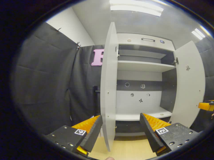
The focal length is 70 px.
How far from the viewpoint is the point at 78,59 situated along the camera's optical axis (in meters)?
0.969

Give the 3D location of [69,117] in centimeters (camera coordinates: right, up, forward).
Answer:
(-60.4, -62.0, 81.6)

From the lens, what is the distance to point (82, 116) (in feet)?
2.713

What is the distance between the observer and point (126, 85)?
621 mm

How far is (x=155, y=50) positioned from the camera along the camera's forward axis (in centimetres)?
45.1

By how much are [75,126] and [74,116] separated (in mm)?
1004

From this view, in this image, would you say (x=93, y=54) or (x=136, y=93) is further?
(x=93, y=54)

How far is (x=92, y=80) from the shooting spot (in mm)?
881

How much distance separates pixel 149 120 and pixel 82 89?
88.2 centimetres

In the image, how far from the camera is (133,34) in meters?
0.444

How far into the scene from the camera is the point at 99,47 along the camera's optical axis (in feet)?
3.192

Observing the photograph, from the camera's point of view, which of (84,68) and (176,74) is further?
(84,68)

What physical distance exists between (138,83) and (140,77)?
0.063 m

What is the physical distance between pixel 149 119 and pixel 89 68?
0.921m

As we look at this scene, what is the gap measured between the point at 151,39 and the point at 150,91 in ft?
1.811

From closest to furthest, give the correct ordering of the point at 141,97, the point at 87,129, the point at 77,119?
1. the point at 87,129
2. the point at 141,97
3. the point at 77,119

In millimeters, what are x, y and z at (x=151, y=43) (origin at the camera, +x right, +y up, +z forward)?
(332, 328, 405)

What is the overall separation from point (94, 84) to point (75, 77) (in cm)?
31.0

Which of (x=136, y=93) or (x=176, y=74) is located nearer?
(x=176, y=74)

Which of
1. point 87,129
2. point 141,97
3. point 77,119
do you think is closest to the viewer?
point 87,129

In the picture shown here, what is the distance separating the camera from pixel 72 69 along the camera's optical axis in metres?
0.956

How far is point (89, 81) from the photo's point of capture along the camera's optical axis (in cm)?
88.6

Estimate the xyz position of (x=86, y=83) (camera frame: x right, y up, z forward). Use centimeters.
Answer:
(-26.2, -5.2, 88.5)
